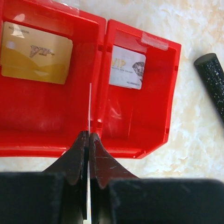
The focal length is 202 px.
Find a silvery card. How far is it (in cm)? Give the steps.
Location: (127, 68)
Edges: (124, 87), (129, 50)
Size in the image = √((129 − 124)² + (87 − 50)²) = 37 px
Physical size ≈ 5.5 cm
Distance from the camera = focal length × physical size / size in the image = 202 × 5.5 / 37 = 30.0 cm
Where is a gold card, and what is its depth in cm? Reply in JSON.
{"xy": [36, 58], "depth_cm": 26.9}
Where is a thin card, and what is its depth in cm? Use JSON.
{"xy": [90, 107], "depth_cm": 23.4}
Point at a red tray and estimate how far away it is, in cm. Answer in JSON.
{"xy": [41, 145], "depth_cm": 24.9}
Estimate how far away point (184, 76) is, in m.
0.395
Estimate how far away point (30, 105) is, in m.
0.279
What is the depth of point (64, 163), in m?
0.088
